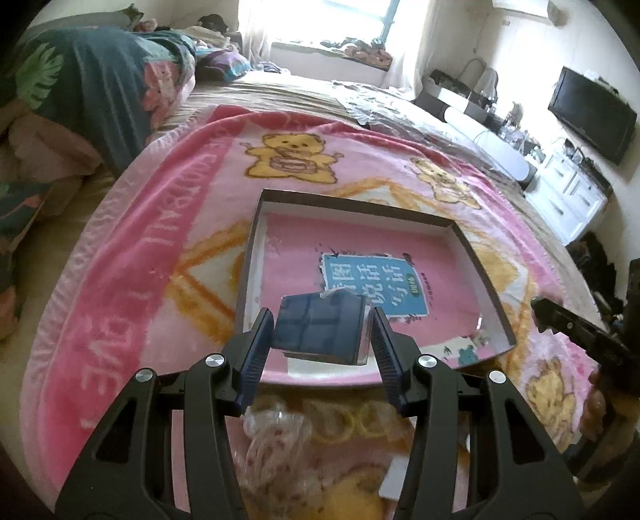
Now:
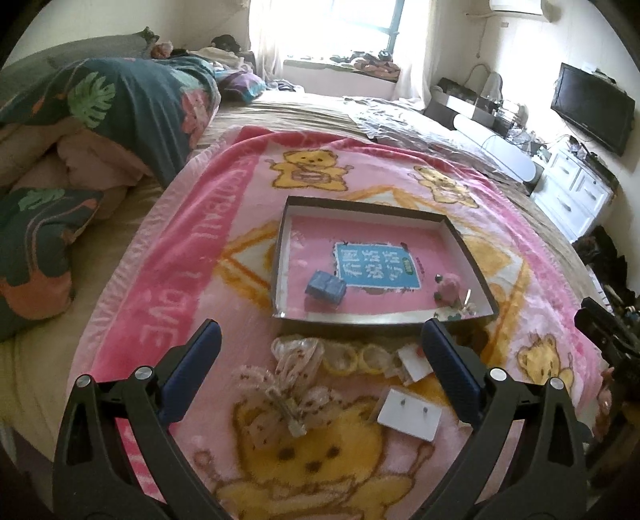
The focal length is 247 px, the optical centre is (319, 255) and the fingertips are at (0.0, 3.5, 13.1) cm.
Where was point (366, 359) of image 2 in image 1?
[365, 422]
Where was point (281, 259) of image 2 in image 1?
[250, 275]
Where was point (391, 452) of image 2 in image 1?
out of view
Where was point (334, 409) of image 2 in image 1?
[326, 494]
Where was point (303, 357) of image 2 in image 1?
[283, 445]
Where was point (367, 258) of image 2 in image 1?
[363, 275]
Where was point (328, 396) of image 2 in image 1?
[319, 486]
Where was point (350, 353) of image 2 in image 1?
[344, 415]
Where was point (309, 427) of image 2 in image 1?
[296, 517]
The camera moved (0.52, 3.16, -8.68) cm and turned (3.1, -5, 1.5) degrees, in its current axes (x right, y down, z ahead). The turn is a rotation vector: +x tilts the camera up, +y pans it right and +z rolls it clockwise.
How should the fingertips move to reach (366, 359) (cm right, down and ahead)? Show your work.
In image 1: (365, 422)
Lens distortion: too large to triangulate
Depth ~ 23.7 cm
Right of the camera ~ 4.9 cm
Down from the camera ~ 10.9 cm
From the fingertips = (right, down, depth) - fingertips = (4.9, 10.9, 23.7) - (0.0, 3.5, 13.1) = (4.9, 7.4, 10.6) cm
Between the fingers? no
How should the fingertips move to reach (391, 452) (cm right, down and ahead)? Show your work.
In image 1: out of view, so can't triangulate
Depth ~ 17.0 cm
Right of the camera ~ 6.8 cm
Down from the camera ~ 18.6 cm
From the fingertips = (right, down, depth) - fingertips = (6.8, 18.6, 17.0) - (0.0, 3.5, 13.1) = (6.8, 15.1, 3.9) cm
Between the fingers? no
